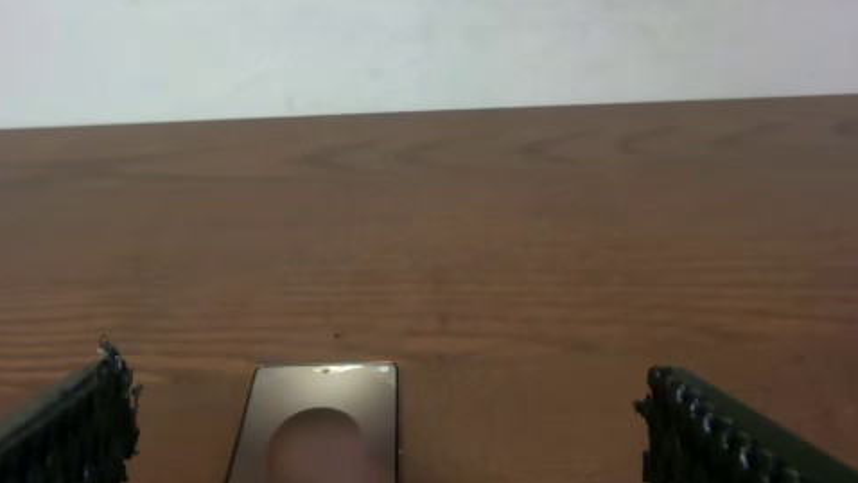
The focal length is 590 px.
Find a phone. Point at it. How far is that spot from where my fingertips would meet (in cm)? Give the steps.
Where the fingertips would meet: at (397, 397), depth ≈ 9.5 cm
Phone: at (316, 456), depth ≈ 27.3 cm
Ahead = object depth - fingertip depth = 27.3 - 9.5 = 17.8 cm
Right of the fingertips ≈ -3.9 cm
Down from the fingertips ≈ 9.1 cm
Straight-line distance = √(ahead² + right² + down²) = √(17.8² + (-3.9)² + 9.1²) = 20.4 cm
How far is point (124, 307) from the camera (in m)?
0.360
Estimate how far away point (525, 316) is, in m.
0.353
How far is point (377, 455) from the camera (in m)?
0.273
